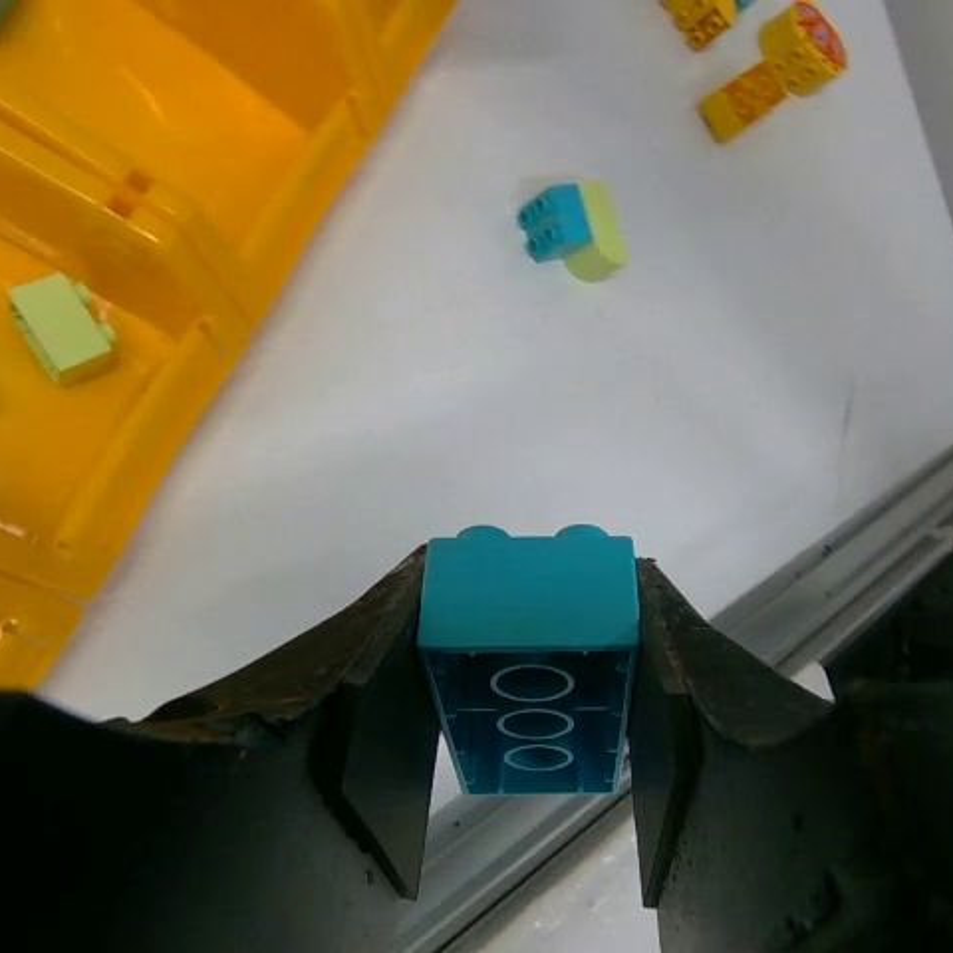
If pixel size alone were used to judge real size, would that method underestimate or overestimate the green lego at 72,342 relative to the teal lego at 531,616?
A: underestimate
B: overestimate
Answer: A
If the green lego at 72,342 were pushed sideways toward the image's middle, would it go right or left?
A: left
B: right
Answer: B
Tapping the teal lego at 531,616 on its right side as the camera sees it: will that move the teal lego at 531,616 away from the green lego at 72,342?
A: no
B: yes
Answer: A
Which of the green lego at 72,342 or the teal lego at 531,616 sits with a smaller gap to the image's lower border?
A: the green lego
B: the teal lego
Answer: B
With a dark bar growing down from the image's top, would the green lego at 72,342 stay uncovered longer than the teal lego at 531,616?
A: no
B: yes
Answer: A
